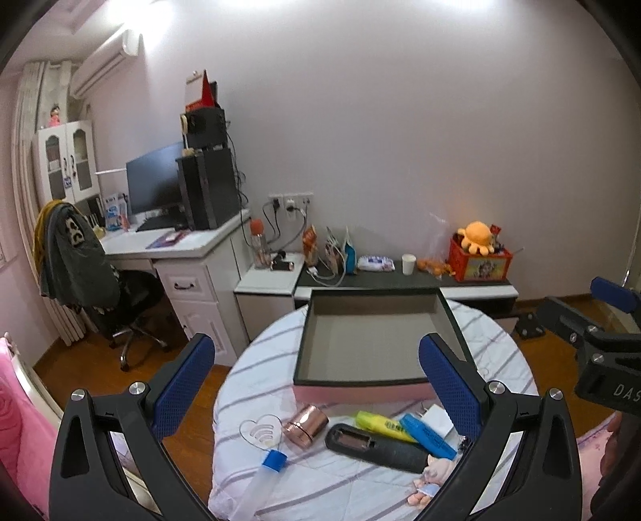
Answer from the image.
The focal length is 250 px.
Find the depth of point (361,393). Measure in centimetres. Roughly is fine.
About 32 centimetres.
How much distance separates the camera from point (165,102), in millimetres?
About 1096 millimetres.
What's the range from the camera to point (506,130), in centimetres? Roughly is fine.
About 90 centimetres.
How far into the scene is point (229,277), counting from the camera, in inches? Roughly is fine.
About 45 inches.
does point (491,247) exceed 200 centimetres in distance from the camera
No.
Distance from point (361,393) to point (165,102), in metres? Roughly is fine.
About 1.75 metres.
